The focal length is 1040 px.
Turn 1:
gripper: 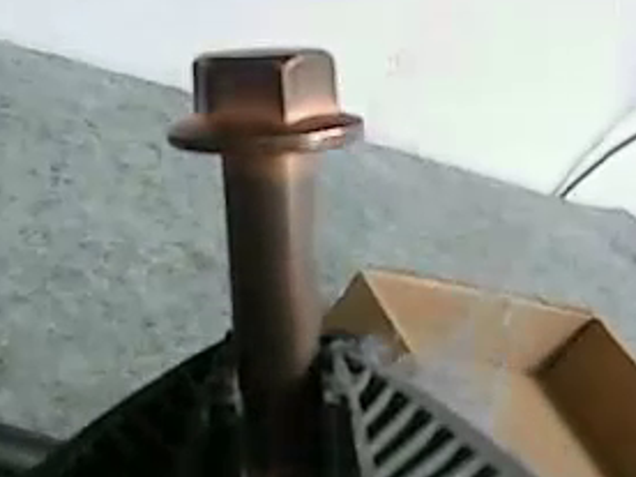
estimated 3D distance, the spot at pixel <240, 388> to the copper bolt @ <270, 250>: 1.8 centimeters
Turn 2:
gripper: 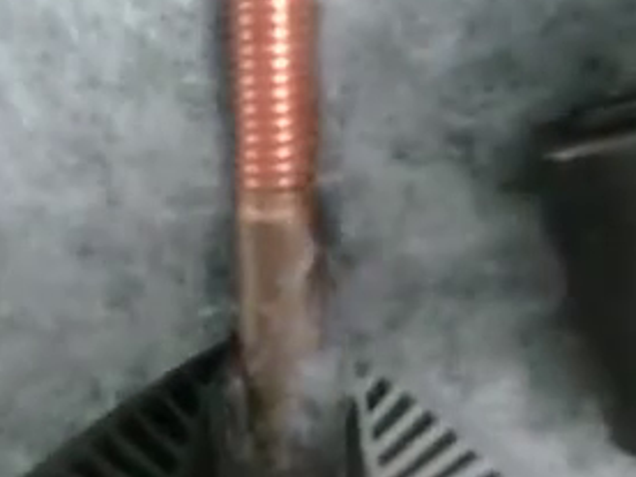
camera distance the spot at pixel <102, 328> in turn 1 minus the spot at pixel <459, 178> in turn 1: -31.1 centimeters
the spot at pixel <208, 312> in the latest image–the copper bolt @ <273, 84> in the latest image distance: 3.2 centimeters
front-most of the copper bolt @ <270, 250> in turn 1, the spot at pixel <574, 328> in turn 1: The copper bolt @ <270, 250> in turn 1
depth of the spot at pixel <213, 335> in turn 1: 38.2 centimeters
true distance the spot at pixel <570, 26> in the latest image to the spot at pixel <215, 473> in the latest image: 6.5 centimeters
